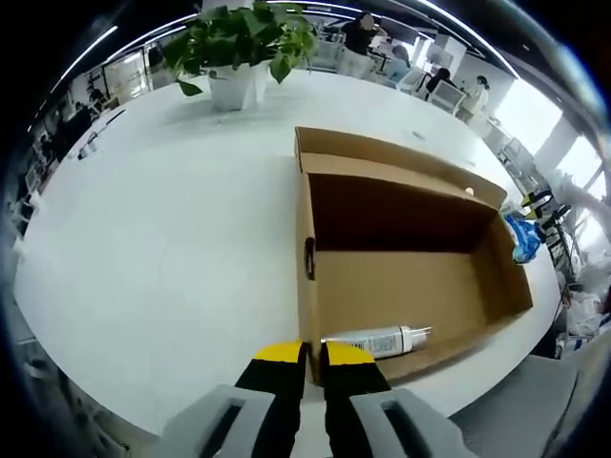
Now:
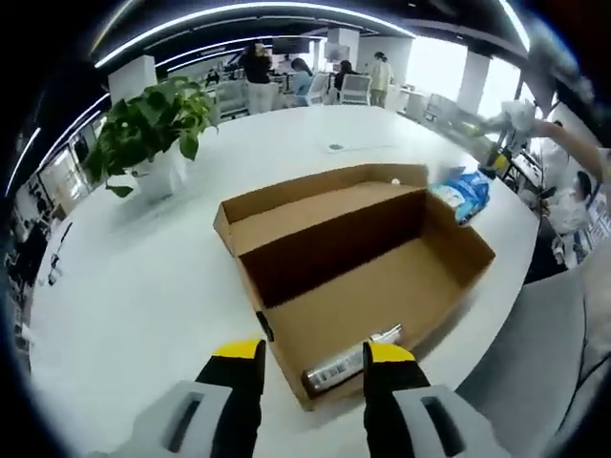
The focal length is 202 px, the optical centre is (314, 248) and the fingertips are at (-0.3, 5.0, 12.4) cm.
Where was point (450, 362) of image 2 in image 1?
[449, 389]
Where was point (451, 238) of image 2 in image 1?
[501, 268]
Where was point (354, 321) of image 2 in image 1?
[388, 302]
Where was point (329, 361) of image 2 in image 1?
[353, 333]
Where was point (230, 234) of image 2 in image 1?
[301, 154]
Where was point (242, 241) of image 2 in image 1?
[313, 165]
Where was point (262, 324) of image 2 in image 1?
[305, 255]
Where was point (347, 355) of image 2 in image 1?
[372, 335]
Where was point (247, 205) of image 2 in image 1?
[322, 142]
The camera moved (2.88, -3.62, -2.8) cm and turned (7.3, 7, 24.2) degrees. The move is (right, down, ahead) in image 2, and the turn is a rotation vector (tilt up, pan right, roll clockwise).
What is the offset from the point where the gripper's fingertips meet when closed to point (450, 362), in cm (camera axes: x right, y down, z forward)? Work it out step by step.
Match in image 1: (449, 389)
Lens distortion: too large to triangulate
Depth ≈ 19.5 cm
Right of the camera ≈ 18.4 cm
Down from the camera ≈ 15.4 cm
Offset = (right, down, depth) − fingertips = (18.4, 15.4, 19.5) − (-0.3, 5.0, 12.4) = (18.7, 10.4, 7.1) cm
Between the fingers? no
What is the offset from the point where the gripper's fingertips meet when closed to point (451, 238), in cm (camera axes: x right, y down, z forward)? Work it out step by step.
Match in image 1: (501, 268)
Lens distortion: too large to triangulate
Depth ≈ 26.2 cm
Right of the camera ≈ 21.3 cm
Down from the camera ≈ -1.7 cm
Offset = (right, down, depth) − fingertips = (21.3, -1.7, 26.2) − (-0.3, 5.0, 12.4) = (21.6, -6.7, 13.8) cm
Between the fingers? no
